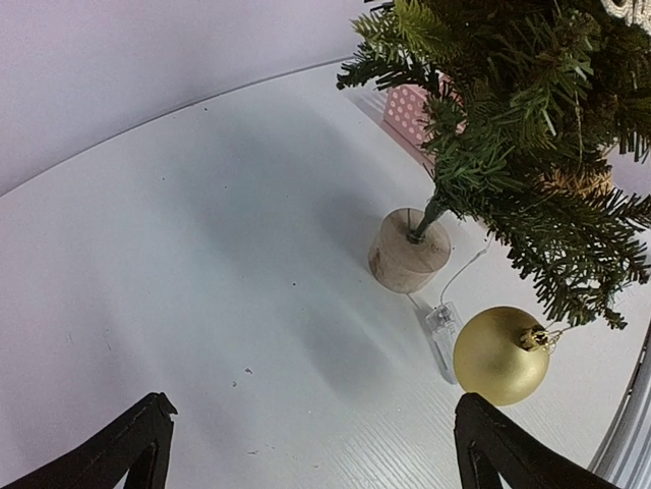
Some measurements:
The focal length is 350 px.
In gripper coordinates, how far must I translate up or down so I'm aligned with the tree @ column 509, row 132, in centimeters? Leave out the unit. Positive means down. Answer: -7.5
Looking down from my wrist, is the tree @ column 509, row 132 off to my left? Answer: no
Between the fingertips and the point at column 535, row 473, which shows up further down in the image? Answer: the point at column 535, row 473
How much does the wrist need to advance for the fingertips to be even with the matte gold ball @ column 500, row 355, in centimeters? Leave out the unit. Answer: 4.6
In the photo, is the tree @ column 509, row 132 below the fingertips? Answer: no
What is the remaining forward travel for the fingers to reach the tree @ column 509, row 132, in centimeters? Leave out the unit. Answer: 6.3
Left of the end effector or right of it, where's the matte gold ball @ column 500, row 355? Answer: right
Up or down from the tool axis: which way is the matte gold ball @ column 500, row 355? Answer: down
